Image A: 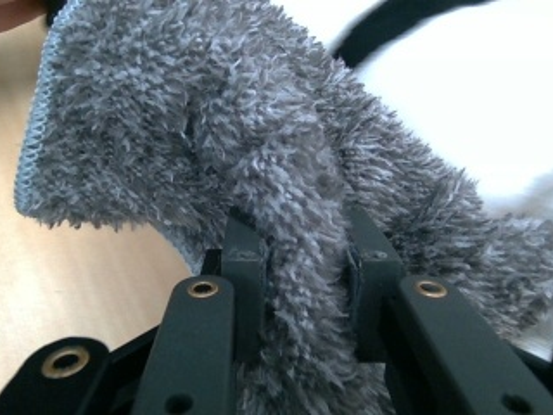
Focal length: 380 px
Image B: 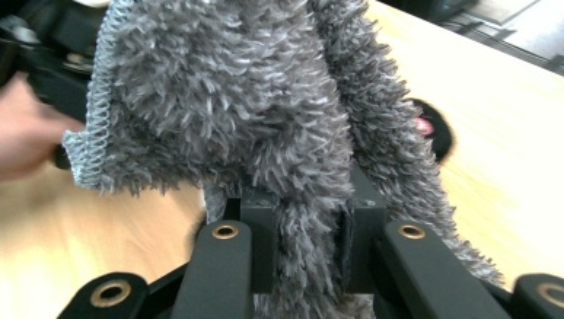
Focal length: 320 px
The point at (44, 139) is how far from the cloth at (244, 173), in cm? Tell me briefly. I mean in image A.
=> The distance is about 5 centimeters.
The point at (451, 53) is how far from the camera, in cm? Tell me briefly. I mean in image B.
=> The point at (451, 53) sits about 40 centimeters away.
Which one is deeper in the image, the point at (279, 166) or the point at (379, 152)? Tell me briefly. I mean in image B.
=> The more distant is the point at (379, 152).
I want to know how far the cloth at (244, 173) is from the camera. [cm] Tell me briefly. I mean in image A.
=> I'd say 9 centimeters.
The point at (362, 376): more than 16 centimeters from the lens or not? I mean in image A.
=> No.
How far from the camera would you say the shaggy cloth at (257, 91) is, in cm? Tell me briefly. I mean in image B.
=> Estimated at 8 centimeters.
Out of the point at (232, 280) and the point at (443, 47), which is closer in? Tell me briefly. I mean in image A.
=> Looks like the point at (232, 280).
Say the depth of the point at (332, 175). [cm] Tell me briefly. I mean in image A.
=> 9 centimeters, roughly.
